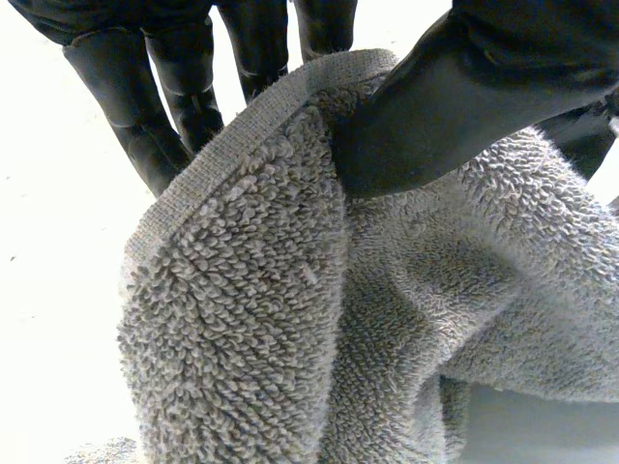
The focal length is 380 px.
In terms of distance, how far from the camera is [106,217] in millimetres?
647

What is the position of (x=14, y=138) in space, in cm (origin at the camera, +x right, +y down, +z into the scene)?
(-44.1, -14.4, 56.1)

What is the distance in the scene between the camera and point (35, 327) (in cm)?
57.3

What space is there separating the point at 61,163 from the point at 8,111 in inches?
3.74

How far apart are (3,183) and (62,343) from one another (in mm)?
260

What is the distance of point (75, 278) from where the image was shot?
0.632 metres

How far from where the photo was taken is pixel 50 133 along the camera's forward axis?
585 millimetres

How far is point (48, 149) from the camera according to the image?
1.922 feet

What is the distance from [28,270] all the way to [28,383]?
0.211 metres

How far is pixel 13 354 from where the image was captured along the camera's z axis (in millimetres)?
516

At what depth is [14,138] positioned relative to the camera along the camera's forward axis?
56.0 centimetres

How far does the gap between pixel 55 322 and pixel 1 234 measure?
6.12 inches

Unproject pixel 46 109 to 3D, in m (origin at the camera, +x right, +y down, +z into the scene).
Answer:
(-0.404, -0.193, 0.577)

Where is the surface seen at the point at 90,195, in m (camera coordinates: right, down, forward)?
(-0.366, -0.066, 0.628)

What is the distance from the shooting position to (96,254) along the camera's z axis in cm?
64.5

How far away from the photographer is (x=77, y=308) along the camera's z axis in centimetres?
59.4
